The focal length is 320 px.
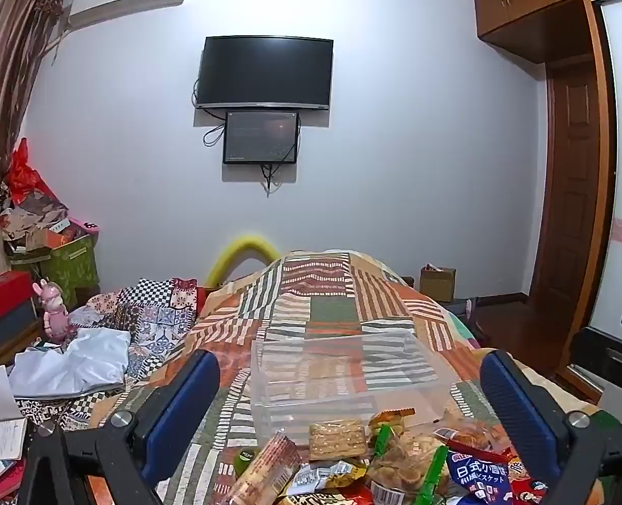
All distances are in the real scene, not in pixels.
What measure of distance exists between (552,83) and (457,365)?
2.499 metres

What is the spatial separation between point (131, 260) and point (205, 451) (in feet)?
5.493

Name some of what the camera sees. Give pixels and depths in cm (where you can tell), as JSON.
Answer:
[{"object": "empty clear plastic box", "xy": [350, 378]}, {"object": "patchwork bedspread", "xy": [330, 312], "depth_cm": 71.1}, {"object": "pink toy", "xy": [56, 312]}, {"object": "green-edged clear bag", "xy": [401, 475]}, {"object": "cracker pack", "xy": [338, 439], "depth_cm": 25.7}, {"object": "blue biscuit bag", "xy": [481, 496], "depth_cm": 15.3}]

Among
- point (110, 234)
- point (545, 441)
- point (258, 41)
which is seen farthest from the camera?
point (110, 234)

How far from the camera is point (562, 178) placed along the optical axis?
169.1cm

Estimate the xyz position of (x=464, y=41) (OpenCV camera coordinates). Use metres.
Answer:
(1.002, -1.486, 1.619)

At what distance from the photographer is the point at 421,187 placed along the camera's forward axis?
183.5 centimetres

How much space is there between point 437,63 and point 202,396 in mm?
2170

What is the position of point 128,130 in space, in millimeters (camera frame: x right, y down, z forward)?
(-1071, -697, 1494)

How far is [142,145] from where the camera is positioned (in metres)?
1.535

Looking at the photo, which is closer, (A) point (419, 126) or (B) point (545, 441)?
(B) point (545, 441)

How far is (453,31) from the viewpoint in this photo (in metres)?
1.593

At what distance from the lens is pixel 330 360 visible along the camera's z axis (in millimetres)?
543

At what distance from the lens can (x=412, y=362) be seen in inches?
20.73

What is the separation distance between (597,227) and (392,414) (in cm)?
136.8

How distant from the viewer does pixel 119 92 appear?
142.3 centimetres

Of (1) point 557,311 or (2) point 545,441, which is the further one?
(1) point 557,311

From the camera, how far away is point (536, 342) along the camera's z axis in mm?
1592
